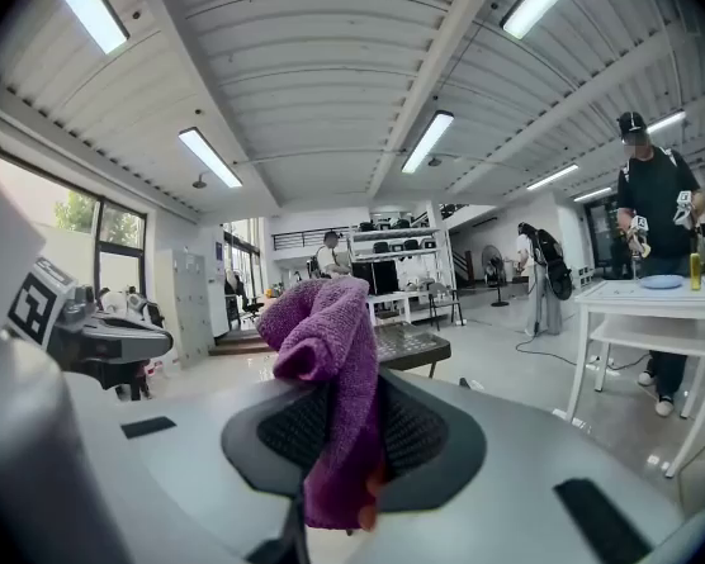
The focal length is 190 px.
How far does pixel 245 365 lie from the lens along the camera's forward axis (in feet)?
8.39

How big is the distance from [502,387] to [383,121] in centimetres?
307.6

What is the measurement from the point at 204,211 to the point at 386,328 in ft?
14.88

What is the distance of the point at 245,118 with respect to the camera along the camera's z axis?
5.111 ft

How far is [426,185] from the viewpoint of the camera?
12.411 ft

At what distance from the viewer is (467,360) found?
1.84m

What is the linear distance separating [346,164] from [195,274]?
330.6cm

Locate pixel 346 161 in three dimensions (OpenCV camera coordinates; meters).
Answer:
(-0.103, -1.924, 2.756)

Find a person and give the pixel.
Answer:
(651,209)

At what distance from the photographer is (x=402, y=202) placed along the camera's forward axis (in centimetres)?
401.2

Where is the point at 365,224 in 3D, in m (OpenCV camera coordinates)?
(0.248, -1.080, 3.525)

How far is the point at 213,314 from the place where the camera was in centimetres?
342.2

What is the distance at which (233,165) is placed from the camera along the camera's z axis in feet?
7.44

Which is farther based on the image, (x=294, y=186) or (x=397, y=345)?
(x=294, y=186)

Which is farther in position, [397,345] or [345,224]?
[345,224]

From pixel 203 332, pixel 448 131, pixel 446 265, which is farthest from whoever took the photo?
pixel 446 265

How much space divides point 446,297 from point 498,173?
113.94 inches

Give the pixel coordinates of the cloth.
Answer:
(322, 335)

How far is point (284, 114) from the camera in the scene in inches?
64.88
